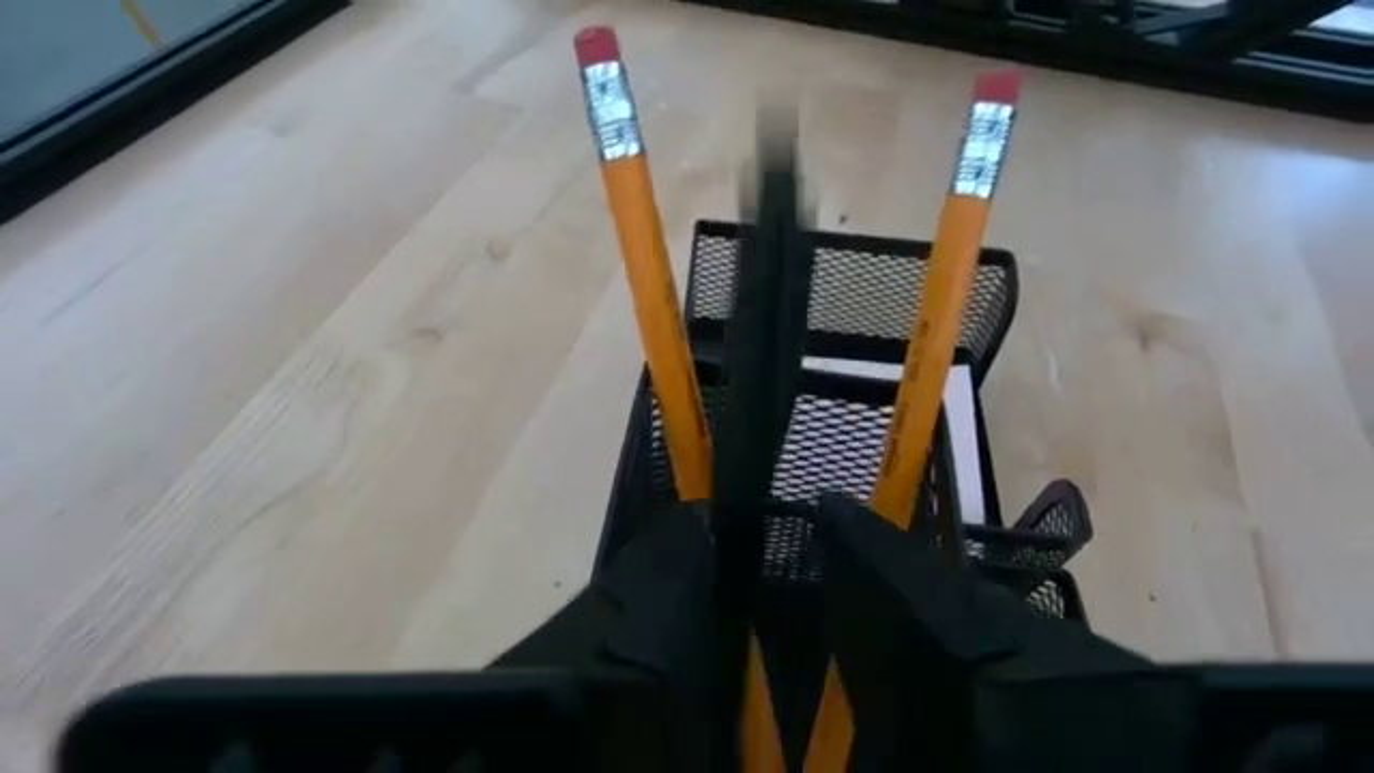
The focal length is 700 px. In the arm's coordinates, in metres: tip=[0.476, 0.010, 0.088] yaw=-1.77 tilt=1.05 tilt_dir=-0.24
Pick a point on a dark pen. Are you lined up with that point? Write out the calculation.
Dark pen: at (763, 366)
Spot straight below the gripper: (756, 515)
Error right in the image ≈ 0.000 m
Error up in the image ≈ 0.019 m
Image right, in the arm's axes = (cos(yaw), sin(yaw)) = (cos(-1.77), sin(-1.77)) = (-0.198, -0.980)
Image up, in the arm's axes = (-sin(yaw), cos(yaw)) = (0.980, -0.198)
Move = error right × image right + error up × image up = 0.000 × (-0.198, -0.980) + 0.019 × (0.980, -0.198) = (0.019, -0.004) m
New position = tip + move = (0.476, 0.010) + (0.019, -0.004) = (0.495, 0.006) m
Distance to move = √(0.019² + (-0.004)²) = 0.019 m
Lined up (within 0.02 m)? 0.019 < 0.02, so yes
